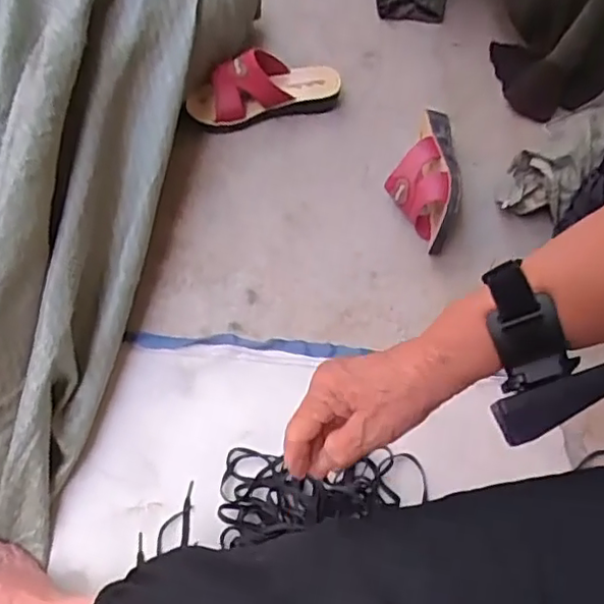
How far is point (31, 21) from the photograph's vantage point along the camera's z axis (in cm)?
82.7

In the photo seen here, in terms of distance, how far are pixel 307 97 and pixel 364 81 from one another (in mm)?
126

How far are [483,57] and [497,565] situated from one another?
0.96 metres

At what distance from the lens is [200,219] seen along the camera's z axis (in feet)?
2.95

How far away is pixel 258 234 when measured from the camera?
35.22 inches

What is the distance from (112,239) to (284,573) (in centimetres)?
50.2

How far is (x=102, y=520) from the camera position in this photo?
2.263ft

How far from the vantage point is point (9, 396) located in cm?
66.4

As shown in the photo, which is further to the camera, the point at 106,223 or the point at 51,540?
the point at 106,223

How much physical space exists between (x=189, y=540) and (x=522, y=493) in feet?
1.36

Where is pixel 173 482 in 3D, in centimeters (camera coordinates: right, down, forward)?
(-15.2, 21.4, 71.2)

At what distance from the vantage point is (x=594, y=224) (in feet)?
1.12

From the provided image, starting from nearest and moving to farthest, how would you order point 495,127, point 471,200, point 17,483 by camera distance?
point 17,483
point 471,200
point 495,127

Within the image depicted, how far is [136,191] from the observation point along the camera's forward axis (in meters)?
0.82

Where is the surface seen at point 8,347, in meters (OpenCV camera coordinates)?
(-0.313, 0.050, 0.655)

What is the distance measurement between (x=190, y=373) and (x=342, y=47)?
2.121ft

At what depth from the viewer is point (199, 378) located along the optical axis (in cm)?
78.2

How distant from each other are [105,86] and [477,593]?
757 mm

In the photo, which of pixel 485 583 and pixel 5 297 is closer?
pixel 485 583

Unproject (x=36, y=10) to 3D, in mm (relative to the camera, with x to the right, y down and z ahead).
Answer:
(-344, -370, 853)

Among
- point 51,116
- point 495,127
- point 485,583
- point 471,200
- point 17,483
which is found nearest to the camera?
point 485,583

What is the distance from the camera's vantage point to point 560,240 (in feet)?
1.14

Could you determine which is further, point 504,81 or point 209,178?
point 504,81
